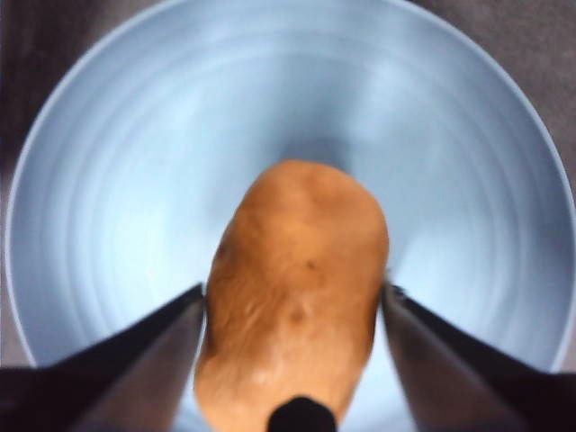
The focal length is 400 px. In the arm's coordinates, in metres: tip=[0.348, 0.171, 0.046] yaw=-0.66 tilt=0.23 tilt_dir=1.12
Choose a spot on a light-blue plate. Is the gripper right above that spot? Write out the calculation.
Light-blue plate: pixel (116, 179)
Spot straight below the gripper: (294, 293)
Gap right in the picture ~ -0.069 m
Gap up in the picture ~ 0.035 m
Picture right, in the arm's axes = (cos(yaw), sin(yaw)) = (cos(-0.66), sin(-0.66)) = (0.790, -0.613)
Picture up, in the arm's axes = (-sin(yaw), cos(yaw)) = (0.613, 0.790)
Move = gap right * picture right + gap up * picture up = -0.069 * (0.790, -0.613) + 0.035 * (0.613, 0.790) = (-0.033, 0.070) m
Target = tip + move = (0.348, 0.171) + (-0.033, 0.070) = (0.315, 0.241) m
Distance to move = sqrt((-0.033)**2 + 0.070**2) = 0.077 m
Lined up (within 0.02 m)? 0.077 >= 0.02, so no
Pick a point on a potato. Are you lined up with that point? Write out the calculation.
Potato: pixel (293, 288)
Spot straight below the gripper: (294, 293)
Gap right in the picture ~ 0.001 m
Gap up in the picture ~ 0.012 m
Picture right, in the arm's axes = (cos(yaw), sin(yaw)) = (cos(-0.66), sin(-0.66)) = (0.790, -0.613)
Picture up, in the arm's axes = (-sin(yaw), cos(yaw)) = (0.613, 0.790)
Move = gap right * picture right + gap up * picture up = 0.001 * (0.790, -0.613) + 0.012 * (0.613, 0.790) = (0.008, 0.009) m
Target = tip + move = (0.348, 0.171) + (0.008, 0.009) = (0.356, 0.180) m
Distance to move = sqrt(0.008**2 + 0.009**2) = 0.012 m
Lined up (within 0.02 m)? 0.012 < 0.02, so yes
